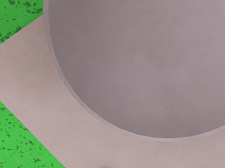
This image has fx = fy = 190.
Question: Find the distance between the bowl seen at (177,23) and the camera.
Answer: I'd estimate 0.142 m.

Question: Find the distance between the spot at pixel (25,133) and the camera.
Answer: I'd estimate 0.190 m.

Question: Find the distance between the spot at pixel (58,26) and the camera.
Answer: I'd estimate 0.126 m.

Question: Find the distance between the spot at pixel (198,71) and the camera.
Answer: I'd estimate 0.155 m.

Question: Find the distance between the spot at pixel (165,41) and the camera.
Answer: I'd estimate 0.148 m.

